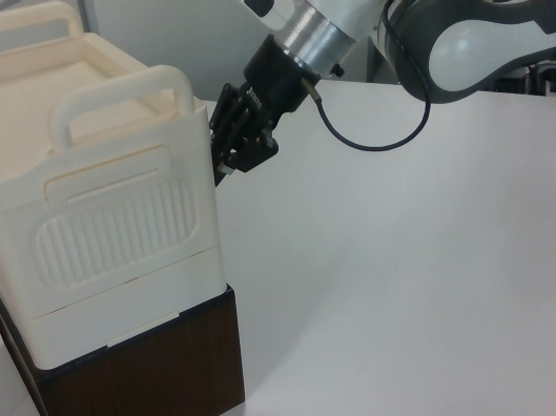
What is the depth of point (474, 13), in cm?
59.1
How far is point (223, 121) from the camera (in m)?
0.753
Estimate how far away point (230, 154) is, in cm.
73.0
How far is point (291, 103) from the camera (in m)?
0.706
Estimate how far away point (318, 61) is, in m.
0.672
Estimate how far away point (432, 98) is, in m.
0.637
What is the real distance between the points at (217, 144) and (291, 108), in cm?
11.0
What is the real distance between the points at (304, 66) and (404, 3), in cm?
11.7
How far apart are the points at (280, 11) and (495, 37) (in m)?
0.216
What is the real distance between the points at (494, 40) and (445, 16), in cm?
5.3
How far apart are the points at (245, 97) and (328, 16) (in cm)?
13.9
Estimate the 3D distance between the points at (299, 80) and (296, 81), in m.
0.003
